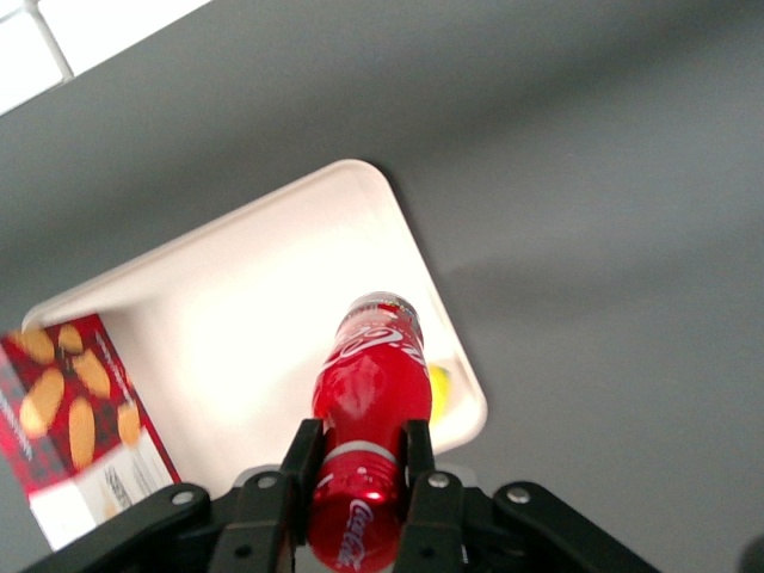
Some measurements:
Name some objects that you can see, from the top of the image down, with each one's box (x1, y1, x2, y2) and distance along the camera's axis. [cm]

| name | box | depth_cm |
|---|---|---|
| white plastic tray | [24, 160, 487, 495] | 40.2 |
| red snack package | [0, 315, 179, 549] | 33.4 |
| yellow object | [427, 364, 451, 424] | 37.9 |

